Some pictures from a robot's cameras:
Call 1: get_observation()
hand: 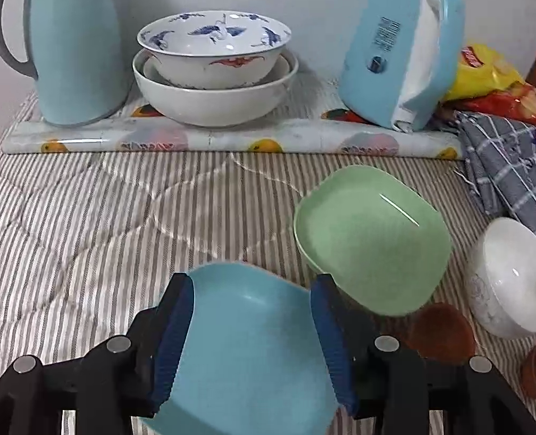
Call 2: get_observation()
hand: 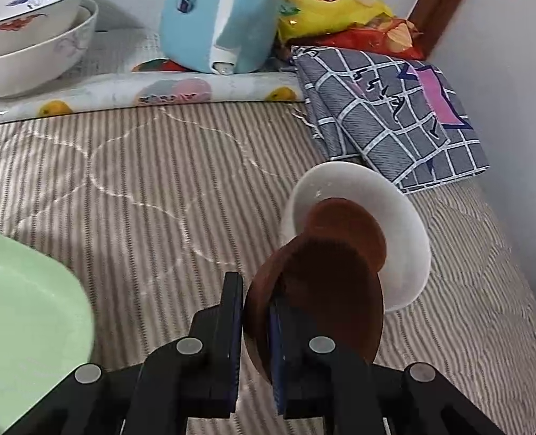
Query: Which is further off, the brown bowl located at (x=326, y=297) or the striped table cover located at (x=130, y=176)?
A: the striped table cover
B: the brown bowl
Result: A
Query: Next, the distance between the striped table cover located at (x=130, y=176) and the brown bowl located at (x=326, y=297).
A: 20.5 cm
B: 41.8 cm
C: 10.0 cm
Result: A
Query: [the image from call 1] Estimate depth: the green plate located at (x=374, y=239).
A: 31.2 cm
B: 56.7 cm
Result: A
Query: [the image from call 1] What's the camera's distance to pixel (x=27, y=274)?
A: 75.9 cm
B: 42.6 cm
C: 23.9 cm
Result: C
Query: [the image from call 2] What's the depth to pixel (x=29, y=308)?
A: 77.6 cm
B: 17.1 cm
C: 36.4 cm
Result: B
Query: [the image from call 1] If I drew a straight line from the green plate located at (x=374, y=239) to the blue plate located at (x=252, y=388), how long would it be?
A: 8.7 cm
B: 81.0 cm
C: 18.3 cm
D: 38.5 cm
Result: C
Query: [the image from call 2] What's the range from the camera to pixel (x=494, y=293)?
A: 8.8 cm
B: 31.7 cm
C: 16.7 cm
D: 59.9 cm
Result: B
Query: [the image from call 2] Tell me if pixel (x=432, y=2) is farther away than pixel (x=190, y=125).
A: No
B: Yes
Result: B
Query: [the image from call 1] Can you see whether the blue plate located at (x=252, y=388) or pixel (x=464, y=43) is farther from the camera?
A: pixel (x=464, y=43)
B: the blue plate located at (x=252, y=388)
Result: A
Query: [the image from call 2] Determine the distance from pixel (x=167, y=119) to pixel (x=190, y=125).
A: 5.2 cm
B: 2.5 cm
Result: B
